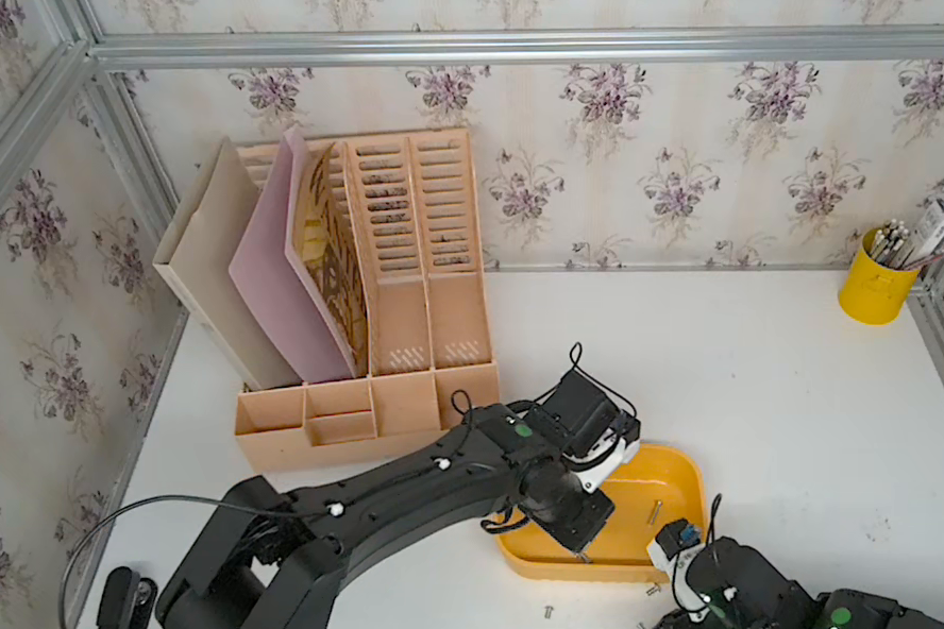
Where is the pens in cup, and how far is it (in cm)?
(913, 249), 109.2 cm
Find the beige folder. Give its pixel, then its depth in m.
(200, 251), 0.848 m
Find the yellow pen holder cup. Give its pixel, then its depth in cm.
(874, 290), 111.5 cm
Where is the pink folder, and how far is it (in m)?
(289, 317), 0.951 m
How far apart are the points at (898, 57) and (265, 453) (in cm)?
95.5
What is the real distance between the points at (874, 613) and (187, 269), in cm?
73.3
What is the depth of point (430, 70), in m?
1.028
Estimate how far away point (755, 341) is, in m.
1.153
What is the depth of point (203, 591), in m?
0.483
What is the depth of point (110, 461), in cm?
103.6
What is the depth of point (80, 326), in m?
0.963
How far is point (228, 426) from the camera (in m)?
0.939
